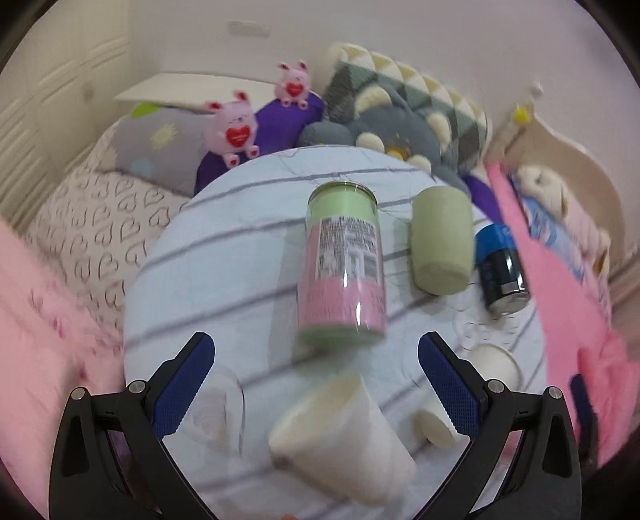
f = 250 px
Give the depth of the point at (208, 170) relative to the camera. 47.8 cm
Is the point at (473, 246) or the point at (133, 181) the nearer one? The point at (473, 246)
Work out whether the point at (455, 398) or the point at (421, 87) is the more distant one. The point at (421, 87)
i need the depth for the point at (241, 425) 14.4 cm
